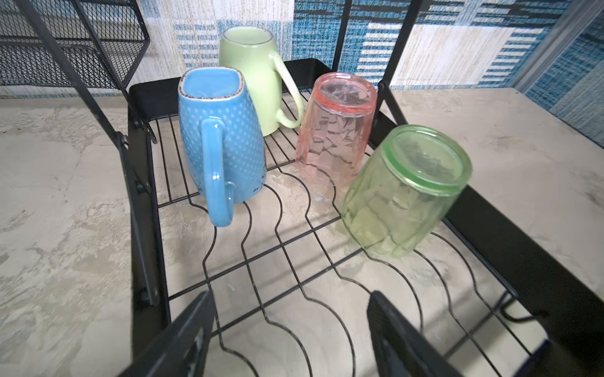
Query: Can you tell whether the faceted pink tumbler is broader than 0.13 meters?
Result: No.
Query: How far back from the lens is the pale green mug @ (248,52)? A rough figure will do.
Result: 0.22 meters.
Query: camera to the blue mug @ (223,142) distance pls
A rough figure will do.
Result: 0.16 meters.
